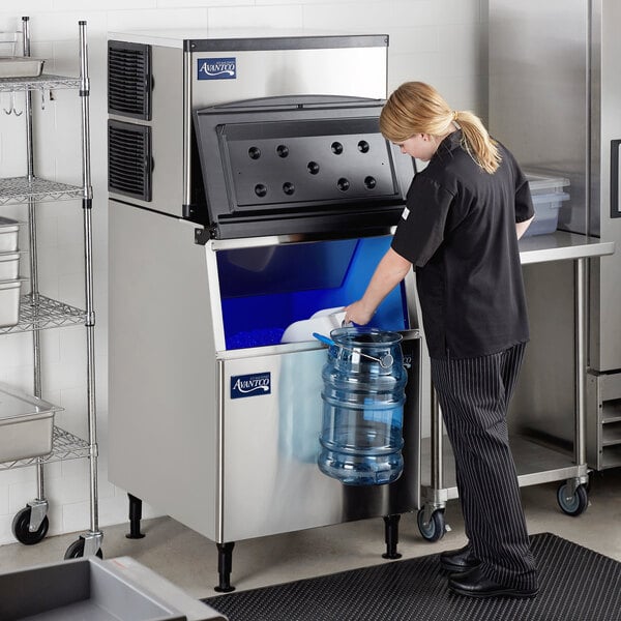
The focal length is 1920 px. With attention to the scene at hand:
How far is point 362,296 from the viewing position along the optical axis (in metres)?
6.25

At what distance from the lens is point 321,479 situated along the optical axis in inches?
245

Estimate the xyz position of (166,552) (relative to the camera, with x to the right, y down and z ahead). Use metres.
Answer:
(-0.51, 0.86, 6.81)

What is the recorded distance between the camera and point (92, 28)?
6693 mm

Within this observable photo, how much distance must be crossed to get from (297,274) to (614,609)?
1519 mm

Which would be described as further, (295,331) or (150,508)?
(150,508)

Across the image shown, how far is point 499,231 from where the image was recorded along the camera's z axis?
5750 millimetres

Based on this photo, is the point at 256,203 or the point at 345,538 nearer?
the point at 256,203

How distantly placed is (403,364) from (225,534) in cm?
80

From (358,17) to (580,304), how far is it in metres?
1.44

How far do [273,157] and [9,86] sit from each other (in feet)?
2.76

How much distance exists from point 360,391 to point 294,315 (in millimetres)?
505

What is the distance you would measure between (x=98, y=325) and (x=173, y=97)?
4.38 feet

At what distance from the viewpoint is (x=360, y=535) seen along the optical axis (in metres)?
6.99

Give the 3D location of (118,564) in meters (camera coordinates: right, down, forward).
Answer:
(-0.29, 0.38, 2.86)

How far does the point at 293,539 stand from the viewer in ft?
22.9

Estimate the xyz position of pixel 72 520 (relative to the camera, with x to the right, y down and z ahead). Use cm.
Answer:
(-88, 78, 712)

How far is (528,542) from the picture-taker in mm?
6080

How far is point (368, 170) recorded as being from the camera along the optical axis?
6238 millimetres

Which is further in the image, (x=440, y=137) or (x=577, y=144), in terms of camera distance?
(x=577, y=144)

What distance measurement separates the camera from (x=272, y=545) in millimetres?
6868
